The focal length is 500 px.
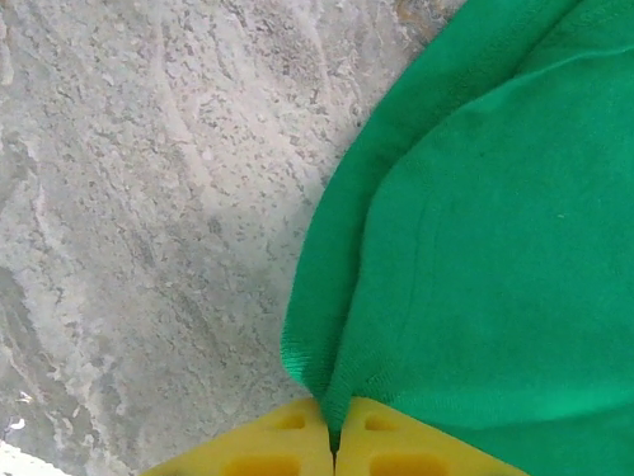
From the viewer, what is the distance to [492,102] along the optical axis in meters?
0.14

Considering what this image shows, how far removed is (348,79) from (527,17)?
5.9 cm

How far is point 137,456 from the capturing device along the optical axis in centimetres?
12.6

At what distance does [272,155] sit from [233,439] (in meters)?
0.08

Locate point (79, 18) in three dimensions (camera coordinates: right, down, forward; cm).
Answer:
(-6.0, -5.5, 12.6)

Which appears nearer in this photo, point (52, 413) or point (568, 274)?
point (52, 413)

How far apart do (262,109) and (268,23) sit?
0.079ft

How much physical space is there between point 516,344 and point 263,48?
0.352ft

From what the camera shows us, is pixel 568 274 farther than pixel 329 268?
Yes

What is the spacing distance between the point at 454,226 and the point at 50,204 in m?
0.10

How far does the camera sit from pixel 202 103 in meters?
0.13

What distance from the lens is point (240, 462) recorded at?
7.1cm

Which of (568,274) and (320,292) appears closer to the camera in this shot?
(320,292)

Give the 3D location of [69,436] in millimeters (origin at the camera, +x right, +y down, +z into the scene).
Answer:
(-61, 49, 123)

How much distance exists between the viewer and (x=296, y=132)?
0.450ft

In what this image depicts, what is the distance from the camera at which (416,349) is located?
127 millimetres

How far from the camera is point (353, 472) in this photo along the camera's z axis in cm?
6.5

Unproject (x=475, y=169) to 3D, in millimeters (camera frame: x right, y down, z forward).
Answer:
(45, -19, 140)

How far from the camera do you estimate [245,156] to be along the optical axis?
0.440 ft

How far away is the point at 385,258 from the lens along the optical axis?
125mm

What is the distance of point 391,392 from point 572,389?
56 mm
